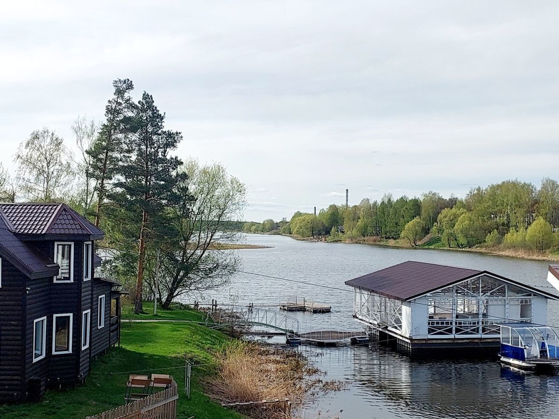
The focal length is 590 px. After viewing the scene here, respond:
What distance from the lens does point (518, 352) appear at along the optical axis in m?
29.3

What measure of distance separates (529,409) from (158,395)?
15354 millimetres

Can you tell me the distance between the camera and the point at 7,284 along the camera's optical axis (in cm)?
1692

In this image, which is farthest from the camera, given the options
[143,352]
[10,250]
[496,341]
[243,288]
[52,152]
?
[243,288]

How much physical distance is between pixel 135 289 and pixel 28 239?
21.9 metres

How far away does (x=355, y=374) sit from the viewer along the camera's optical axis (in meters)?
28.3

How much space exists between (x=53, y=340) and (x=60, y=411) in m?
2.91

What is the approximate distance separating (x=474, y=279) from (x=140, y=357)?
18712 mm

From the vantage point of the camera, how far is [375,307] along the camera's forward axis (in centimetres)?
3830

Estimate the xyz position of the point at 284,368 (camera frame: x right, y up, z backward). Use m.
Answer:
(0.26, -7.59, -28.01)

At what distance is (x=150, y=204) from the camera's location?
35.7 m

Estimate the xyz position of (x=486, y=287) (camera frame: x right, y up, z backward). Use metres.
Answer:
(12.08, -4.55, -34.20)

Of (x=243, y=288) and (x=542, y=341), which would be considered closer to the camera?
(x=542, y=341)

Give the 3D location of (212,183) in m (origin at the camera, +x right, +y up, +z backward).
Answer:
(-4.93, 1.90, -43.32)

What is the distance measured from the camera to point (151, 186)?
3609 cm

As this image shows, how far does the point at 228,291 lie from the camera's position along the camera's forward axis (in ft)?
183

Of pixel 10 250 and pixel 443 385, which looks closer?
pixel 10 250

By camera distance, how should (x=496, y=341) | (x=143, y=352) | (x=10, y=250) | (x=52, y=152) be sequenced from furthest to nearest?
(x=52, y=152), (x=496, y=341), (x=143, y=352), (x=10, y=250)

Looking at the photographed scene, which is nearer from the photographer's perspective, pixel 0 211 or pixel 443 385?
pixel 0 211

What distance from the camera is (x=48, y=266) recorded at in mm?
18035

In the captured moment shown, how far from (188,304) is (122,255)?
1193cm

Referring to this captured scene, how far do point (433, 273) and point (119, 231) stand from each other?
1950 centimetres

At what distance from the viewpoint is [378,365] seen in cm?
3032
